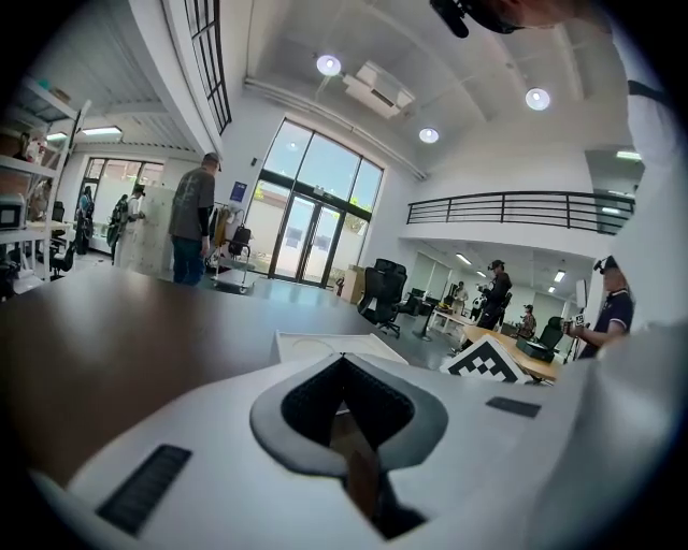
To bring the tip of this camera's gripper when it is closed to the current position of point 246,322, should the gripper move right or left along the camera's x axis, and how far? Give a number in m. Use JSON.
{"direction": "left", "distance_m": 0.281}

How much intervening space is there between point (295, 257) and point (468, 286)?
247.87 inches

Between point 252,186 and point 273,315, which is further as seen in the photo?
point 252,186

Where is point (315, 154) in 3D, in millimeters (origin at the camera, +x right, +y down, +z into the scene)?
(-664, -3145, 3613)

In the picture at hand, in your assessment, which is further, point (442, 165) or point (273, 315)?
point (442, 165)

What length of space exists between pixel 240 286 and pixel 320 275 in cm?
243.5

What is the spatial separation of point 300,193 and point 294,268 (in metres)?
1.89

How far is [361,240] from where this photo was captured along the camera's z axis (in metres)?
4.85

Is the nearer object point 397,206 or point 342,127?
point 342,127

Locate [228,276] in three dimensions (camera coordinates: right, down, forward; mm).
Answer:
(-1962, 30, 2496)

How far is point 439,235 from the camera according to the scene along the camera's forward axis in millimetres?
3854

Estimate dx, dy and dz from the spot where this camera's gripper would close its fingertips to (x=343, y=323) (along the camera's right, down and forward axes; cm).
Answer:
(0.2, 15.3, 55.2)

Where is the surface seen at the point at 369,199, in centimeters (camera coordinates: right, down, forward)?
(85.4, -230.6, 462.3)

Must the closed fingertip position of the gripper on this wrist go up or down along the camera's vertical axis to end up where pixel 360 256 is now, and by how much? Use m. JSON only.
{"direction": "up", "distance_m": 0.619}

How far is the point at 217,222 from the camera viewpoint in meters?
2.53

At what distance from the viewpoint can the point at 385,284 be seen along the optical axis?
1.85 m

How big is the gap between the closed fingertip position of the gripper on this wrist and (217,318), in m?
0.45

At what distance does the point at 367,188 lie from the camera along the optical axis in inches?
177.68

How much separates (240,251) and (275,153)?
2498 mm

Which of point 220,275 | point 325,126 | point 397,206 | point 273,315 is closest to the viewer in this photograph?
point 273,315

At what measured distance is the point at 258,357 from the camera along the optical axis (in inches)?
12.22

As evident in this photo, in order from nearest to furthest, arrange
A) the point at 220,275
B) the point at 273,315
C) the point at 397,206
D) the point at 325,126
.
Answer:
the point at 273,315, the point at 220,275, the point at 325,126, the point at 397,206

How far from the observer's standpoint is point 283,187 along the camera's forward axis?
3491 mm

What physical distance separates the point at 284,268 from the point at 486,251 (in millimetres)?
5495

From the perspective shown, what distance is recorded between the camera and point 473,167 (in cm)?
306.8

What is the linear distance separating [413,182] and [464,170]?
1808mm

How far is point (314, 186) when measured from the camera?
3.81 meters
